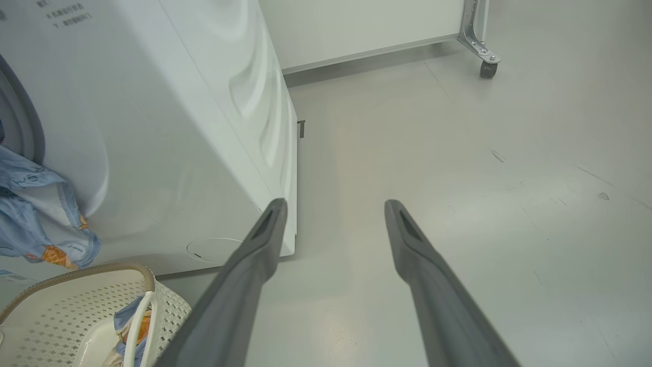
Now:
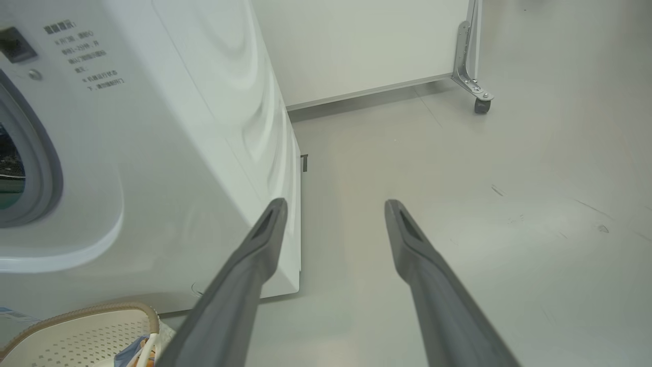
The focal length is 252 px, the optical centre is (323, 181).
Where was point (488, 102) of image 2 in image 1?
[494, 65]
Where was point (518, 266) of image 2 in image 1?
[515, 231]
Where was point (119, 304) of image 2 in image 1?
[115, 265]
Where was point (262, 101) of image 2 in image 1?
[253, 57]
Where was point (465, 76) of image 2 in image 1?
[472, 37]
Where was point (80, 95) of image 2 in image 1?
[47, 35]
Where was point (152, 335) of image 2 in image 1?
[147, 293]
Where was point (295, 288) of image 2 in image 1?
[291, 251]
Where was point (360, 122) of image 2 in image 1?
[360, 86]
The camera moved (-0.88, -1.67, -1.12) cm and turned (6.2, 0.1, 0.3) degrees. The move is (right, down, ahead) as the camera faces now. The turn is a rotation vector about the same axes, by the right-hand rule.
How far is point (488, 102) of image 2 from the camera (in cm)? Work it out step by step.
Same point in image 1: (494, 65)
Lens distortion: small
Without the rotation = (494, 65) rotated by (-6.2, -0.1, -0.3) degrees = (486, 96)
Parallax in y = 96 − 102 = -6 px, too small to triangulate
Depth by eye ≈ 73.7 cm
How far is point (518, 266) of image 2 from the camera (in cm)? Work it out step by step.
Same point in image 1: (515, 231)
Lens distortion: small
Without the rotation = (515, 231) rotated by (-6.2, -0.1, -0.3) degrees = (520, 259)
Parallax in y = 259 − 266 = -7 px, too small to triangulate
Depth by eye ≈ 42.8 cm
